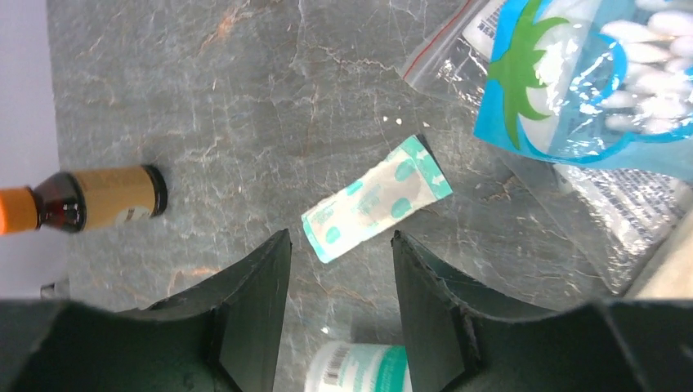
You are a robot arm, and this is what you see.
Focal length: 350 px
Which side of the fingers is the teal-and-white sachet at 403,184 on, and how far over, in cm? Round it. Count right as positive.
+3
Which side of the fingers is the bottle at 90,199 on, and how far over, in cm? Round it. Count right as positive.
-17
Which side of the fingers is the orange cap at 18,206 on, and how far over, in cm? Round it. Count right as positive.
-20
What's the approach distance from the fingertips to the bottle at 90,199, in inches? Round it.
3
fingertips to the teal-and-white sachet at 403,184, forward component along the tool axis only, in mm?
32
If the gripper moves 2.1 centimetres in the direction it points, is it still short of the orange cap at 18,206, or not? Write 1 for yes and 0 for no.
1
